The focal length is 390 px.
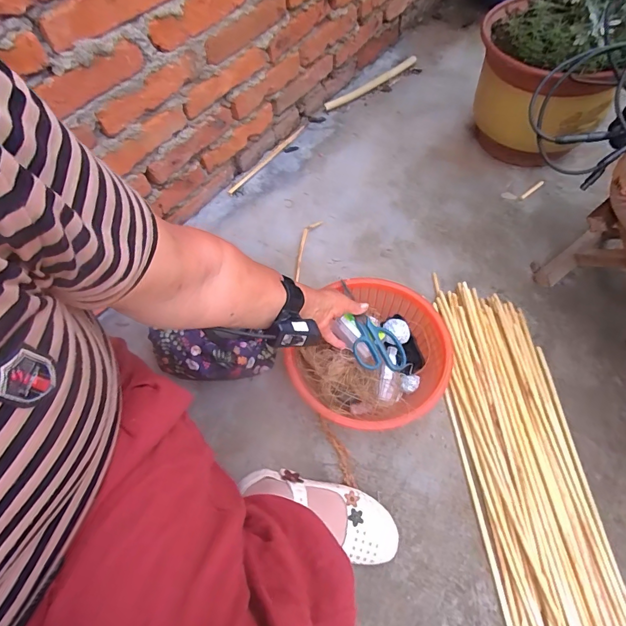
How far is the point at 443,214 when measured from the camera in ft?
3.033

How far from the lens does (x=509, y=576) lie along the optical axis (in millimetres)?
555

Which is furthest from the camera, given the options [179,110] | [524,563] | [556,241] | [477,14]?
[477,14]

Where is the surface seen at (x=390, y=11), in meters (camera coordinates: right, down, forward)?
(0.238, -0.922, 1.210)

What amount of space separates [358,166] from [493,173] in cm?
34.0

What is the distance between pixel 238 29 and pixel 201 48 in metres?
0.101

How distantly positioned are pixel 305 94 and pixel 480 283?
0.697 m

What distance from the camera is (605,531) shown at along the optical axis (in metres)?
0.583

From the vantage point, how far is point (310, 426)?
67.9 cm

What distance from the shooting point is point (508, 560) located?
22.18 inches

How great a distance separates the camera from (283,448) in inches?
26.42

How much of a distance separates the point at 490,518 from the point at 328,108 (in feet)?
3.620

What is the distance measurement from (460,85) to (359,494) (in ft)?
3.804

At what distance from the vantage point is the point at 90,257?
22.3 cm

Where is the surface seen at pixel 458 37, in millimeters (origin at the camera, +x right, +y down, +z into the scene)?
(486, -921, 1325)

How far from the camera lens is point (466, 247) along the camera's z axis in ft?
2.872

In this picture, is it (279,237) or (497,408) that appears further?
(279,237)

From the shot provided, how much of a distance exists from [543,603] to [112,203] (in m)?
0.699

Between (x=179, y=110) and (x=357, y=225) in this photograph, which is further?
(x=357, y=225)

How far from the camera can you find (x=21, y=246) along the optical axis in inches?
7.28

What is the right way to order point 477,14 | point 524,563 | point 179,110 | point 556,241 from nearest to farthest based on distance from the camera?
point 524,563, point 179,110, point 556,241, point 477,14

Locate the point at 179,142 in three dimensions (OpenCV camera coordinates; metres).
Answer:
(-0.277, -0.354, 0.813)

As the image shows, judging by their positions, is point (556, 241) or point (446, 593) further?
point (556, 241)
